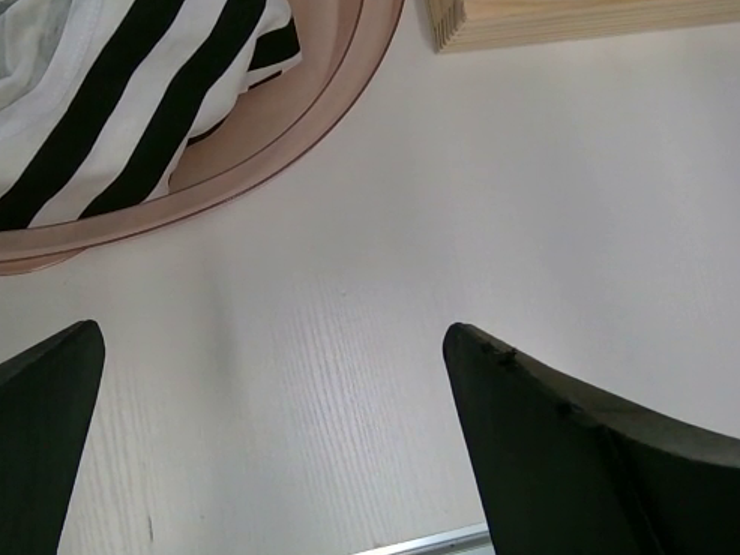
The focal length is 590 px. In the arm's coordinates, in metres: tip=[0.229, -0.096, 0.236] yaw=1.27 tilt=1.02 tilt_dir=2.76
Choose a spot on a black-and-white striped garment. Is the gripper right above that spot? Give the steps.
Black-and-white striped garment: at (59, 62)
Where the gripper would land: (237, 343)
Offset right in the picture: about -0.089 m
Offset up in the picture: about 0.126 m
Picture right, in the arm's axes = (cos(yaw), sin(yaw)) = (cos(1.27), sin(1.27)) = (0.296, 0.955)
Picture up, in the arm's axes = (-sin(yaw), cos(yaw)) = (-0.955, 0.296)
Move = offset right * picture right + offset up * picture up = -0.089 * (0.296, 0.955) + 0.126 * (-0.955, 0.296) = (-0.147, -0.048) m
Target = tip + move = (0.229, -0.096) + (-0.147, -0.048) = (0.082, -0.144) m
Length of the move = sqrt((-0.147)^2 + (-0.048)^2) = 0.155 m
Lined up (within 0.02 m)? 0.155 >= 0.02, so no
